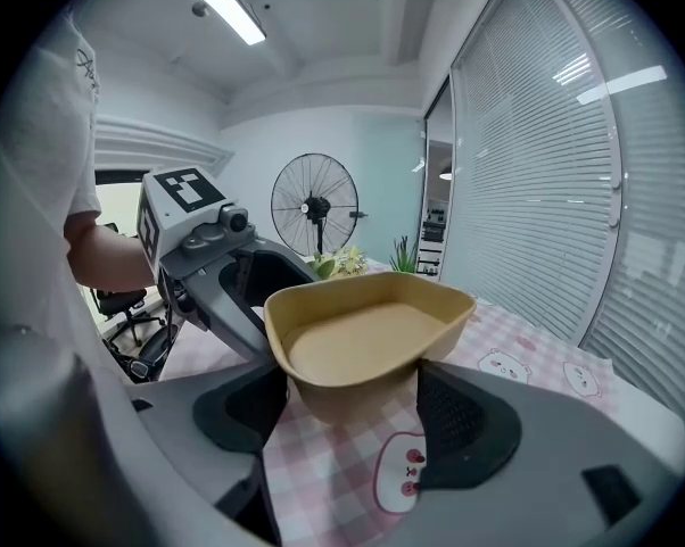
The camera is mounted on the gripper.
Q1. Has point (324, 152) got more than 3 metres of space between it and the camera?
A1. Nope.

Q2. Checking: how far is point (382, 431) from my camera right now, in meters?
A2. The distance between the lens and point (382, 431) is 0.12 metres.

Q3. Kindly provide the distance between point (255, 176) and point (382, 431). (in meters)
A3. The Euclidean distance from point (255, 176) to point (382, 431) measures 2.86 metres.

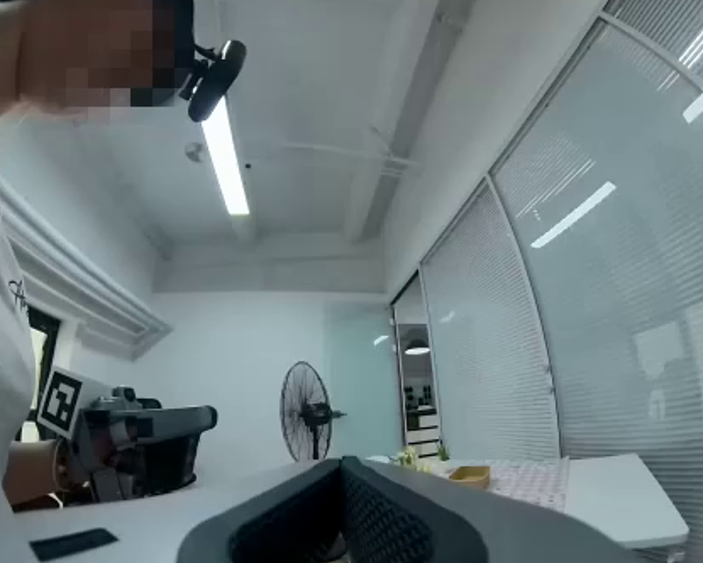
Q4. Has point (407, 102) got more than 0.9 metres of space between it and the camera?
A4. Yep.

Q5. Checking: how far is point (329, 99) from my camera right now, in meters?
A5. The distance between the lens and point (329, 99) is 2.10 metres.

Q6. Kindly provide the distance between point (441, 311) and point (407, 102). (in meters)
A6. The Euclidean distance from point (441, 311) to point (407, 102) measures 1.93 metres.

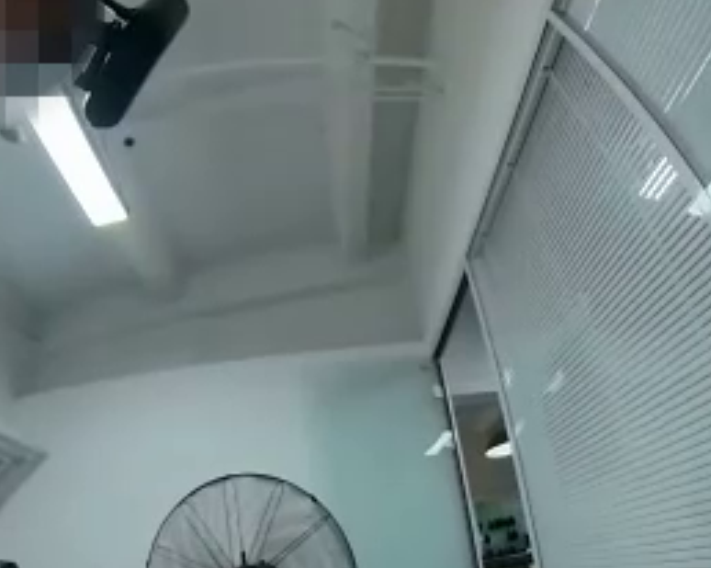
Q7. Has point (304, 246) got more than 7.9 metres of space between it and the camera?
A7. Nope.

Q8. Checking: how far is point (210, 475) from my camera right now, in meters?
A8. The distance between the lens and point (210, 475) is 2.20 metres.

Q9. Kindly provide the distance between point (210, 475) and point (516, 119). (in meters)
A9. The Euclidean distance from point (210, 475) to point (516, 119) measures 2.30 metres.

